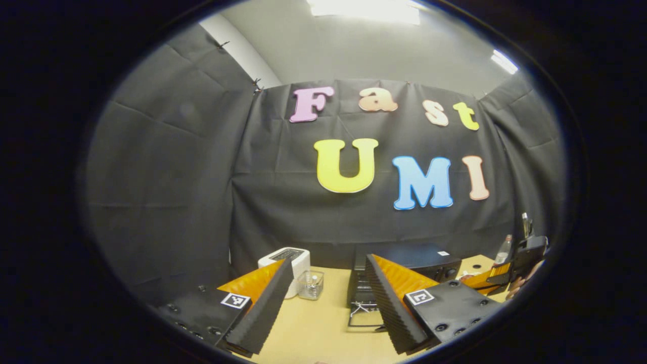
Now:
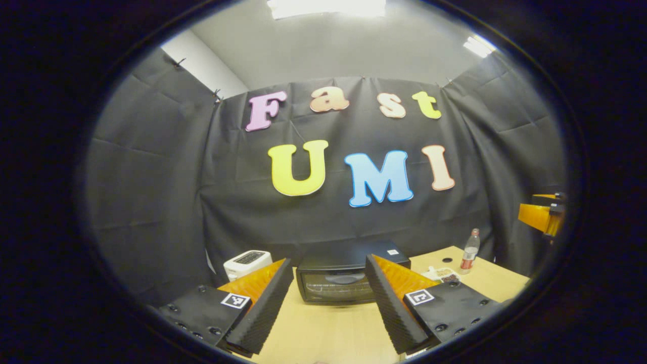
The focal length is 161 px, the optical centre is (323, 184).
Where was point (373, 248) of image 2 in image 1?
[417, 251]
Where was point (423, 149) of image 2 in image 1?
[464, 159]
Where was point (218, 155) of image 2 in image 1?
[257, 143]
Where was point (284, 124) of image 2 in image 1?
[331, 119]
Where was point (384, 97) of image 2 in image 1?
[429, 104]
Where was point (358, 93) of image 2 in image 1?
[404, 97]
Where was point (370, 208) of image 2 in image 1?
[413, 212]
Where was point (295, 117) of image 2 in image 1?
[343, 113]
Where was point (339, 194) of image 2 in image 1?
[384, 195]
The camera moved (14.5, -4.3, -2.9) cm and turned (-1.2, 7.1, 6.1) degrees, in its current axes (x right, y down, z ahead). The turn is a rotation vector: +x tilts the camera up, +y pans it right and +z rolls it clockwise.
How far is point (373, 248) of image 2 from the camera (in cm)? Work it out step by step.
Same point in image 1: (417, 251)
Lens distortion: too large to triangulate
Estimated depth ≈ 56.7 cm
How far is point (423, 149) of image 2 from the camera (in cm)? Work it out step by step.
Same point in image 1: (464, 159)
Lens distortion: too large to triangulate
Estimated depth ≈ 87.3 cm
